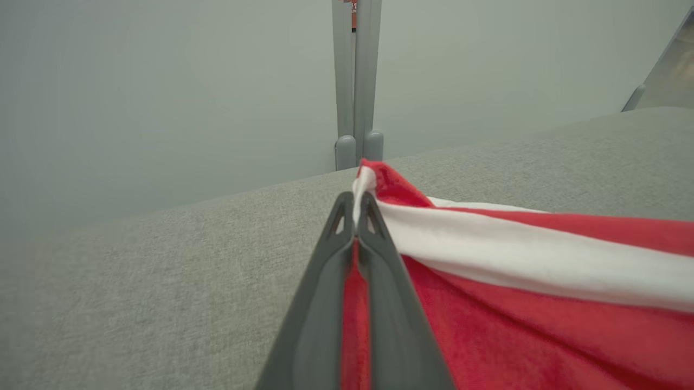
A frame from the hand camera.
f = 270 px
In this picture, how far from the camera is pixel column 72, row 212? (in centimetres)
It's about 41.7cm away.
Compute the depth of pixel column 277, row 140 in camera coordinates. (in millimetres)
Around 471mm.
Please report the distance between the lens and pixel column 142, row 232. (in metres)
The depth is 0.193m.
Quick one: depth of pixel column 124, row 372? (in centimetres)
Looks like 11.8cm.
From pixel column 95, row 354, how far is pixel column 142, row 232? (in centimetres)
My estimate is 9.0cm.
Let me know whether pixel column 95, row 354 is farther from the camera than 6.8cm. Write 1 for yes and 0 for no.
1
